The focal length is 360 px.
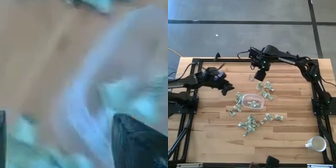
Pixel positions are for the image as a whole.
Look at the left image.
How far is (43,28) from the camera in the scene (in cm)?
28.3

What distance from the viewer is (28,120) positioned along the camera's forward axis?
243 mm

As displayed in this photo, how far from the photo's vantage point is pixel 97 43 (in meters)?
0.312

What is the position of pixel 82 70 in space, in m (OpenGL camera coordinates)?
(-0.002, 0.011, -0.290)

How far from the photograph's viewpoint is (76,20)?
0.309 metres

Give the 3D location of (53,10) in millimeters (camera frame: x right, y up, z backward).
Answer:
(-26, 61, -298)

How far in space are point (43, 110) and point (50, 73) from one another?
31 mm

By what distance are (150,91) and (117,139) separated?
0.736 feet

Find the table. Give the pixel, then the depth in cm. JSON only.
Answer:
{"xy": [56, 144], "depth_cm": 24.8}

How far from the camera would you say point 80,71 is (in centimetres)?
28.8

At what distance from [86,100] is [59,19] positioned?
0.072 meters

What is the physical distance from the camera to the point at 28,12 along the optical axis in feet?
0.919

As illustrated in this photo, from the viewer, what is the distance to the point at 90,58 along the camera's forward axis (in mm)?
301

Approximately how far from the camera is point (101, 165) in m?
0.264
